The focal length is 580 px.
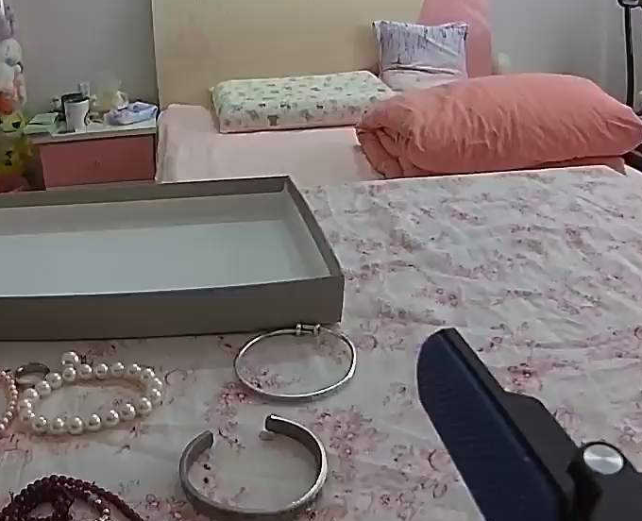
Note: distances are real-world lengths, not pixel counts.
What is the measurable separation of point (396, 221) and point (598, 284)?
0.194m

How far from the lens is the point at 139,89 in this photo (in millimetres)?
2252

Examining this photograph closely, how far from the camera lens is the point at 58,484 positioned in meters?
0.229

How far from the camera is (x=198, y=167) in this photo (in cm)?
161.1

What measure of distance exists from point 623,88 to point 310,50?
1842mm

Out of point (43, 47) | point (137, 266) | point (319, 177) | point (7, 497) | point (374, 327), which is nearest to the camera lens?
point (7, 497)

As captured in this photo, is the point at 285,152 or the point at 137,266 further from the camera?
the point at 285,152

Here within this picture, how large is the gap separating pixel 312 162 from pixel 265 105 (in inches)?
16.23

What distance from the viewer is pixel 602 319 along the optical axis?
37.3 cm

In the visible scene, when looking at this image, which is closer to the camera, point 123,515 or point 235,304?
point 123,515

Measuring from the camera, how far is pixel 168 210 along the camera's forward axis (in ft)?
1.698

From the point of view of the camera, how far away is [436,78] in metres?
2.226

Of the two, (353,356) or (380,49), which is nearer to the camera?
(353,356)

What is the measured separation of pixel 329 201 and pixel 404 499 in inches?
14.54

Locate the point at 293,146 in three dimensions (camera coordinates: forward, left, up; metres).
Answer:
(1.759, 0.082, 0.345)

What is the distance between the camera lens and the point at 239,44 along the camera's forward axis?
7.240ft

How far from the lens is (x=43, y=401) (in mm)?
287

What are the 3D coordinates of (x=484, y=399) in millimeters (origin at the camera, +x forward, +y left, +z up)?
(91, -27, -23)

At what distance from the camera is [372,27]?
90.71 inches

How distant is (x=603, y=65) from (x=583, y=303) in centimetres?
292.8

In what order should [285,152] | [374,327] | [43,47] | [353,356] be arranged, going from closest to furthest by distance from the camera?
[353,356] < [374,327] < [285,152] < [43,47]

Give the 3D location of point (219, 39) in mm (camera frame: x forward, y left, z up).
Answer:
(2178, 386, 879)

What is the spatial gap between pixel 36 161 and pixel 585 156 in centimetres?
190.0
